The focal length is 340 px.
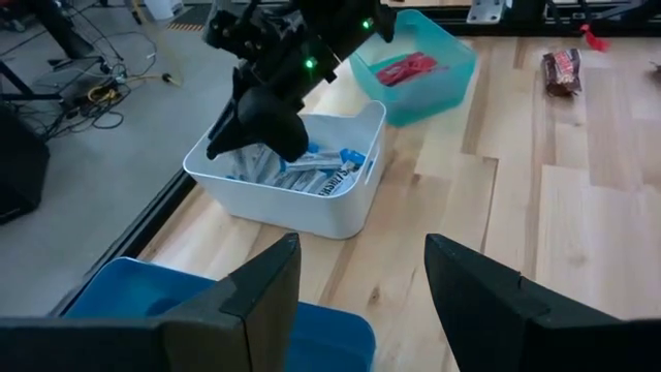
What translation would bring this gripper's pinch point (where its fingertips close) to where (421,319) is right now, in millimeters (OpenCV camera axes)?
(65, 92, 173)

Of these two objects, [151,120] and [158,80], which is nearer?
[151,120]

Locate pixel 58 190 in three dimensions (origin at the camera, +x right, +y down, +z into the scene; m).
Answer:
(-1.575, 0.009, 1.894)

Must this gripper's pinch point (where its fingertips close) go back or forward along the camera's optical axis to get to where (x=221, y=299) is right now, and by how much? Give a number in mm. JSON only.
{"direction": "back", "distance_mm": 46}

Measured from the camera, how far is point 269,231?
1.226 feet

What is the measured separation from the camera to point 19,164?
1.843 m

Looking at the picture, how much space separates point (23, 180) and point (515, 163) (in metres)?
2.381

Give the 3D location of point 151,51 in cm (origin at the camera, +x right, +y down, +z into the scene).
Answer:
(-160.5, -121.5, 292.3)

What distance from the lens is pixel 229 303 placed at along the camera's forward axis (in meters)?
0.062

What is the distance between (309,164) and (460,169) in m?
0.172

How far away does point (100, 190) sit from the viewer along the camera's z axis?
71.76 inches

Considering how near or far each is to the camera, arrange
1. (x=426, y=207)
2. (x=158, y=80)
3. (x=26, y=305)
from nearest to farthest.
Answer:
(x=426, y=207), (x=26, y=305), (x=158, y=80)

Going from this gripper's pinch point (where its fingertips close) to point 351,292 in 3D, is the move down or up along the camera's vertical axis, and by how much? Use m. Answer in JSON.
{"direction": "down", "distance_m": 0.077}

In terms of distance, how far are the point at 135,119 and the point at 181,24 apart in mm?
1489

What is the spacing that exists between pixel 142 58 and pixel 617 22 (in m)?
3.270

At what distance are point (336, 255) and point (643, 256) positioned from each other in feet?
0.875

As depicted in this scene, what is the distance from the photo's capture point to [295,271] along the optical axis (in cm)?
9.3

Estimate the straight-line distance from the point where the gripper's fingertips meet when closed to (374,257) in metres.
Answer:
0.226

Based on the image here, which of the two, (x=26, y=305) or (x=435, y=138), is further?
(x=26, y=305)

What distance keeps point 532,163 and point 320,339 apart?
29.0cm

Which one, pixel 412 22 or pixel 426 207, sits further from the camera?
pixel 412 22

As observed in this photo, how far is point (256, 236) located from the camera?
37.3cm

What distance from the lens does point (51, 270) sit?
151.7 centimetres

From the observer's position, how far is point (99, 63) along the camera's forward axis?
108.88 inches

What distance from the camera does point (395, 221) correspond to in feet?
1.152

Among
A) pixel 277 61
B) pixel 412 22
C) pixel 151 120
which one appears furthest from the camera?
pixel 151 120

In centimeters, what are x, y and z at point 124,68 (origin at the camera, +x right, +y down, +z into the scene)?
(-172.7, -99.4, 273.8)
